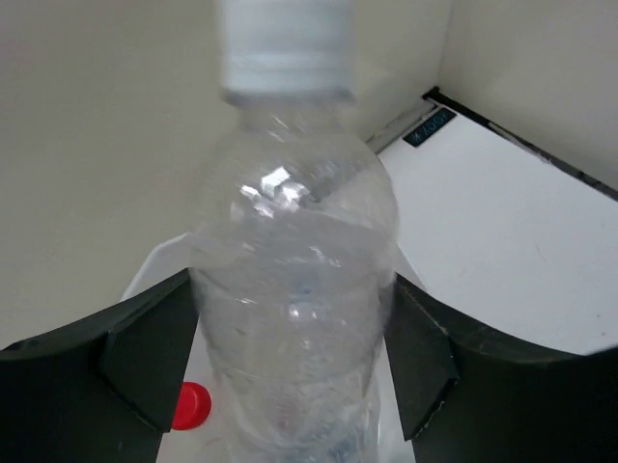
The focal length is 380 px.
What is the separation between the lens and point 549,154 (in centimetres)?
61.8

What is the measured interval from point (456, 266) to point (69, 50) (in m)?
0.493

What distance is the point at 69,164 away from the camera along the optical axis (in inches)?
13.15

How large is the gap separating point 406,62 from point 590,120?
0.920 ft

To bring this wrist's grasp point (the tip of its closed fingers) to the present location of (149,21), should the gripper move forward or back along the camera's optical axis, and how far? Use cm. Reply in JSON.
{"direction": "forward", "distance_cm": 15.4}

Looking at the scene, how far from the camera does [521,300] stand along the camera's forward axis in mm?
488

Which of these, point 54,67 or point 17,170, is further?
point 17,170

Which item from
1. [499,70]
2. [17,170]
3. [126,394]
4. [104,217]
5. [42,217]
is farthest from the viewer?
[499,70]

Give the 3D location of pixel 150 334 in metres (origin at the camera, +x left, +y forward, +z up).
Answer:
(0.042, 0.104, -0.027)

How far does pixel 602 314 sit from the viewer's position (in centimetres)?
46.5

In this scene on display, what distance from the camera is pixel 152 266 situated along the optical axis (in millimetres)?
255

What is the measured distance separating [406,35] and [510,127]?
0.848 ft

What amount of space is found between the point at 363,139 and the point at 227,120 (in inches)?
11.76

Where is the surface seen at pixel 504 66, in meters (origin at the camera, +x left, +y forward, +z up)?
(-0.319, 0.590, 0.266)

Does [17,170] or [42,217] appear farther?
[42,217]

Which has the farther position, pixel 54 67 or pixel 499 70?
pixel 499 70

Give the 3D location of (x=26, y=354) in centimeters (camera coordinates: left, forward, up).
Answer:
(4.9, 6.7, -2.1)

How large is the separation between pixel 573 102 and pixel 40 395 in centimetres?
69.1

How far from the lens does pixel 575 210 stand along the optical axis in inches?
21.23

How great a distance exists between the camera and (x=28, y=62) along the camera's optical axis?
26.8 centimetres

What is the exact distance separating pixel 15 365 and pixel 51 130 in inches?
12.41

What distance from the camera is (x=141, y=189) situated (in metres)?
0.403

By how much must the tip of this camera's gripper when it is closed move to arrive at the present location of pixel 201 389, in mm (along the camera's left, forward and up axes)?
(68, 128, -97)

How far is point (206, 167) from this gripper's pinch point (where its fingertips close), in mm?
330

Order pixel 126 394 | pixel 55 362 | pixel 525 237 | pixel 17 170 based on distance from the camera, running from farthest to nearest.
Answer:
pixel 525 237
pixel 17 170
pixel 126 394
pixel 55 362

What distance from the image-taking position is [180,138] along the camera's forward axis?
0.396 meters

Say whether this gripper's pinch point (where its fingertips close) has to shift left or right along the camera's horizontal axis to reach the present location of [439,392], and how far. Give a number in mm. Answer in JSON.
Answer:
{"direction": "right", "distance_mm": 35}
